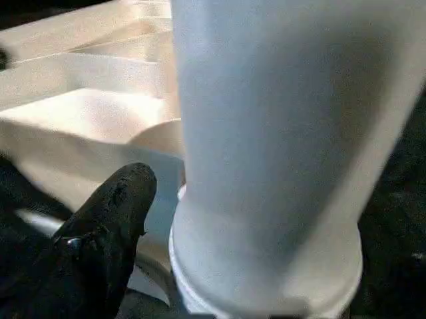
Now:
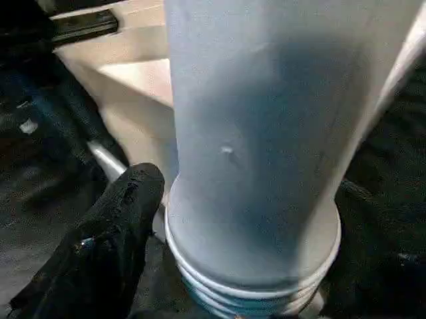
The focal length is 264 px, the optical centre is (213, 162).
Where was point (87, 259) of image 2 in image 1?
on the gripper
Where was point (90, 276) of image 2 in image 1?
on the gripper
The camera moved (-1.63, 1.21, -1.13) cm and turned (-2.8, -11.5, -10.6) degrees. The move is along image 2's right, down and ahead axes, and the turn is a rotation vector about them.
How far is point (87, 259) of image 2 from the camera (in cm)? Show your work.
In image 1: it moves with the camera, so can't triangulate
Depth ≈ 5.8 cm
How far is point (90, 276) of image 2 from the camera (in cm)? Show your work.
In image 1: it moves with the camera, so can't triangulate
Depth ≈ 5.8 cm
